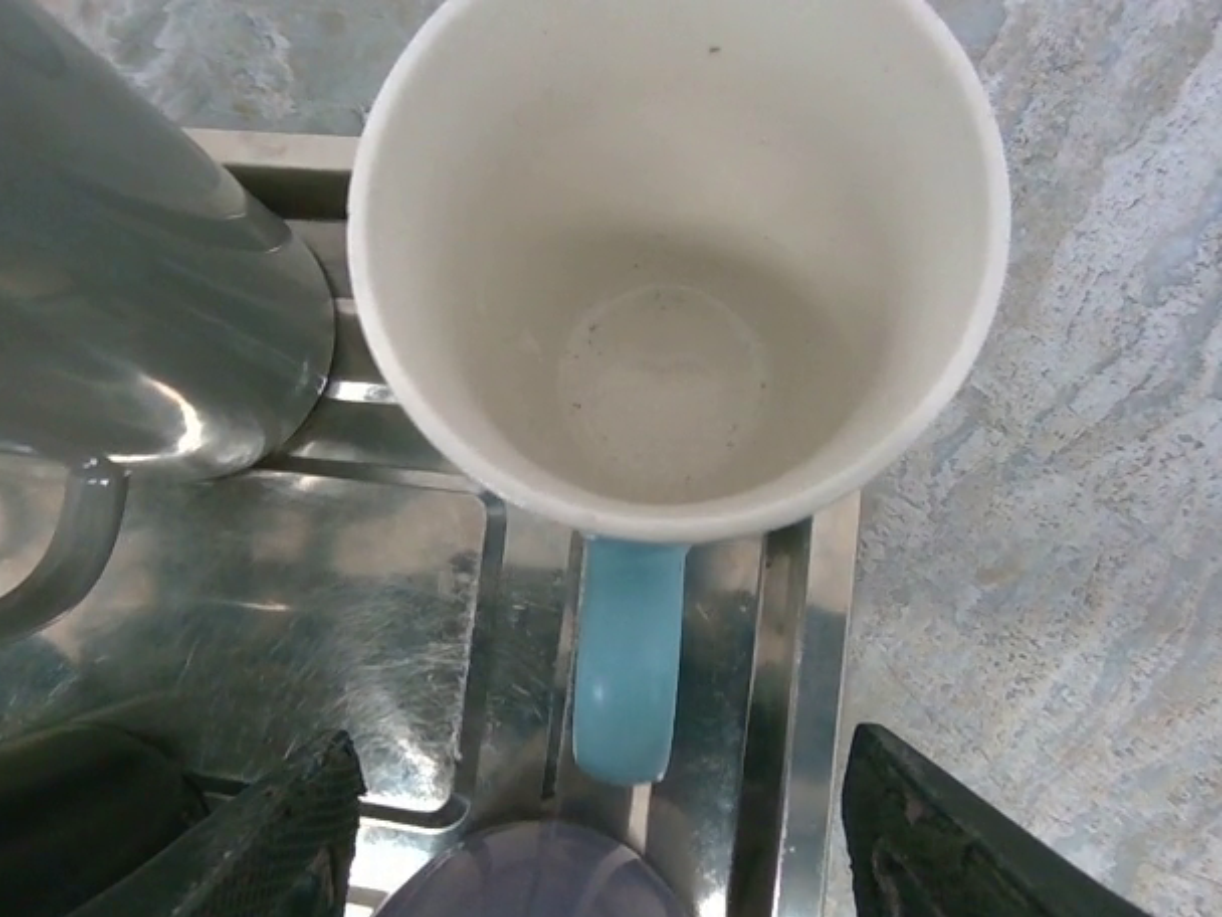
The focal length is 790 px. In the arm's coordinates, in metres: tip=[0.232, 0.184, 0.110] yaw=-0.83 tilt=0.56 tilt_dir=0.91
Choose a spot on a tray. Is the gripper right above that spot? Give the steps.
Tray: pixel (419, 584)
Going straight down, the gripper lands at: (645, 663)
Error right in the image ≈ -0.058 m
Error up in the image ≈ 0.020 m
Image right, in the arm's axes = (cos(yaw), sin(yaw)) = (cos(-0.83), sin(-0.83)) = (0.675, -0.738)
Image up, in the arm's axes = (-sin(yaw), cos(yaw)) = (0.738, 0.675)
Move = error right · image right + error up · image up = -0.058 · (0.675, -0.738) + 0.020 · (0.738, 0.675) = (-0.024, 0.056) m
New position = tip + move = (0.232, 0.184) + (-0.024, 0.056) = (0.208, 0.240) m
Distance to move = √((-0.024)² + 0.056²) = 0.061 m
Lined up (within 0.02 m)? 0.061 ≥ 0.02, so no
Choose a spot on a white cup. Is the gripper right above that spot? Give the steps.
White cup: pixel (680, 262)
Going straight down, the gripper lands at: (645, 663)
Error right in the image ≈ 0.011 m
Error up in the image ≈ 0.093 m
Image right, in the arm's axes = (cos(yaw), sin(yaw)) = (cos(-0.83), sin(-0.83)) = (0.675, -0.738)
Image up, in the arm's axes = (-sin(yaw), cos(yaw)) = (0.738, 0.675)
Move = error right · image right + error up · image up = 0.011 · (0.675, -0.738) + 0.093 · (0.738, 0.675) = (0.076, 0.055) m
New position = tip + move = (0.232, 0.184) + (0.076, 0.055) = (0.308, 0.239) m
Distance to move = √(0.076² + 0.055²) = 0.094 m
Lined up (within 0.02 m)? 0.094 ≥ 0.02, so no
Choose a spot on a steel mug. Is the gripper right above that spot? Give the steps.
Steel mug: pixel (117, 262)
Going straight down, the gripper lands at: (645, 663)
Error right in the image ≈ -0.080 m
Error up in the image ≈ 0.074 m
Image right, in the arm's axes = (cos(yaw), sin(yaw)) = (cos(-0.83), sin(-0.83)) = (0.675, -0.738)
Image up, in the arm's axes = (-sin(yaw), cos(yaw)) = (0.738, 0.675)
Move = error right · image right + error up · image up = -0.080 · (0.675, -0.738) + 0.074 · (0.738, 0.675) = (0.001, 0.109) m
New position = tip + move = (0.232, 0.184) + (0.001, 0.109) = (0.233, 0.293) m
Distance to move = √(0.001² + 0.109²) = 0.109 m
Lined up (within 0.02 m)? 0.109 ≥ 0.02, so no
